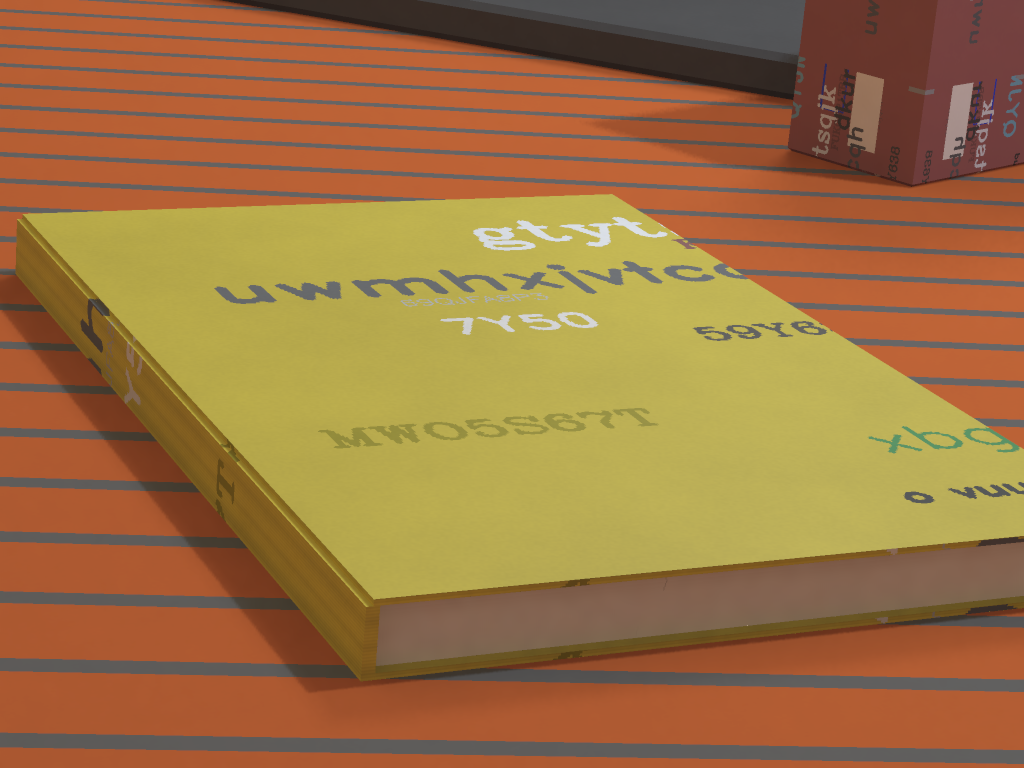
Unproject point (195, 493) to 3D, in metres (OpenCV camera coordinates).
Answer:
(-0.049, 0.017, 0.421)

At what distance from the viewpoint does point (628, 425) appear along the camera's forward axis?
432mm

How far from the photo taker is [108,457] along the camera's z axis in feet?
1.42

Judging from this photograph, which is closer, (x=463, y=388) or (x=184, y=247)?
(x=463, y=388)

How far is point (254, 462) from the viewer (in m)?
0.40

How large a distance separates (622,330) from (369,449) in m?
0.08

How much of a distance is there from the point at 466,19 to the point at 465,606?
402mm

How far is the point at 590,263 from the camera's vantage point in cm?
51.6

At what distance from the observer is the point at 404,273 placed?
0.50 meters

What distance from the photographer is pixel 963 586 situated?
1.320 ft

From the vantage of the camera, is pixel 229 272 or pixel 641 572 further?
pixel 229 272

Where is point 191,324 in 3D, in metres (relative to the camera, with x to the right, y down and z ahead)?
(-0.054, -0.010, 0.461)

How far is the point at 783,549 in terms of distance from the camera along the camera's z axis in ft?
1.27

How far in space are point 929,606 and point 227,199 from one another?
22.9 centimetres

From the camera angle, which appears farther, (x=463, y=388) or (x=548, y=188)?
(x=548, y=188)

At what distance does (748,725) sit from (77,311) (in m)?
0.17

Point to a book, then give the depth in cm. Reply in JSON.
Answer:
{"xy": [528, 428], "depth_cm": 42.7}

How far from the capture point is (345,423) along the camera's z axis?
0.42m
